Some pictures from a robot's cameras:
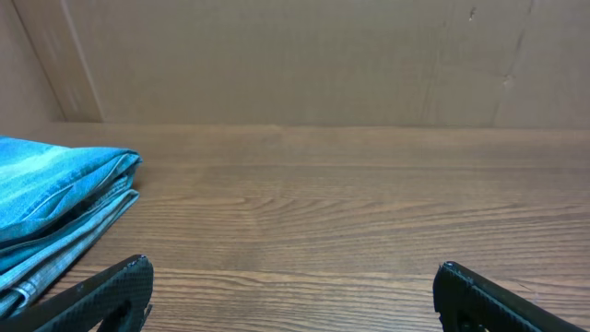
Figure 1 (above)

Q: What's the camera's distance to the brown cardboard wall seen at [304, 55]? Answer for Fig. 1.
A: 55.4 cm.
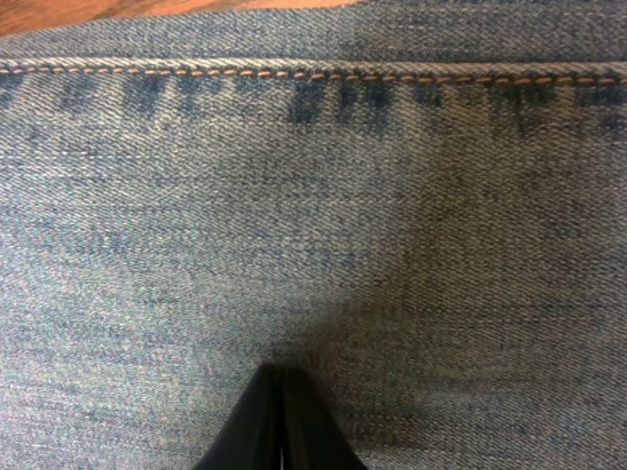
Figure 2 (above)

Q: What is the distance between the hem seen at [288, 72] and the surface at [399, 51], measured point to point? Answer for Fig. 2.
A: 2.0 cm.
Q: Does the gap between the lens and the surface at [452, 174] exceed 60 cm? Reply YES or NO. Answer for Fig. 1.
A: NO.
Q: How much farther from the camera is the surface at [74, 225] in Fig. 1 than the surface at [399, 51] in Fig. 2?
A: 22.9 cm.
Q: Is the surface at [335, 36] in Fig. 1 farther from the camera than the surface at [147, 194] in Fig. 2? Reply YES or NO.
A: YES.
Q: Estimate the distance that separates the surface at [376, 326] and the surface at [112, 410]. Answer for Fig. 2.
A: 6.6 cm.
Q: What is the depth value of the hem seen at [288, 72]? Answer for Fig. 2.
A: 7.9 cm.
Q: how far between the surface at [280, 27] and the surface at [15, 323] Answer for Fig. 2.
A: 8.9 cm.
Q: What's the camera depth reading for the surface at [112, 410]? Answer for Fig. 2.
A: 10.0 cm.
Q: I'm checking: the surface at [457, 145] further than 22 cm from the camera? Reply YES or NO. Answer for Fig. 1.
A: YES.
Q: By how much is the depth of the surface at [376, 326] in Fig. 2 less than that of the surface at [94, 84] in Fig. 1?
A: 50.6 cm.
